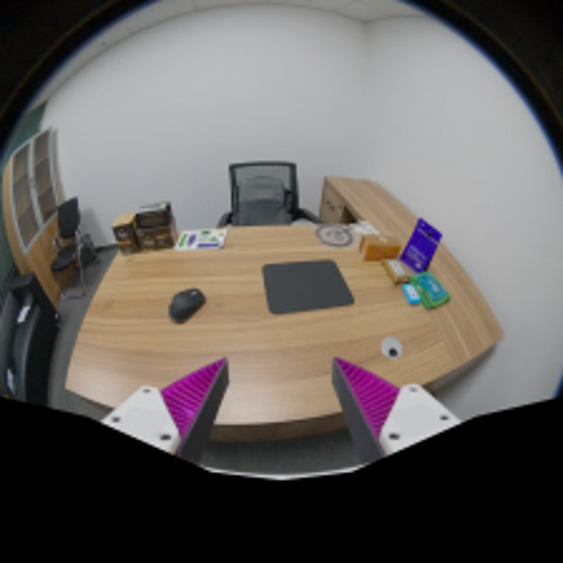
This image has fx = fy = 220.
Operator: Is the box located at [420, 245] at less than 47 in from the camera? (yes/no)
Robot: yes
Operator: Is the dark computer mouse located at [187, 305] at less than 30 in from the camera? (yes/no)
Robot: yes
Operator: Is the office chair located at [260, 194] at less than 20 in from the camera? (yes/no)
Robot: no
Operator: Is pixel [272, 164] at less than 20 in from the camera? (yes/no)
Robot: no
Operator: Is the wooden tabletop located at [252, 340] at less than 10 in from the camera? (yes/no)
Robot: no
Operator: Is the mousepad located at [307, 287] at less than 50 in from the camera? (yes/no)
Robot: yes
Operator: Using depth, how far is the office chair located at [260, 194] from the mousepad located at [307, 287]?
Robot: 29.9 in
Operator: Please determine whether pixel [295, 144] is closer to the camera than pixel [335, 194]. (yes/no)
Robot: no
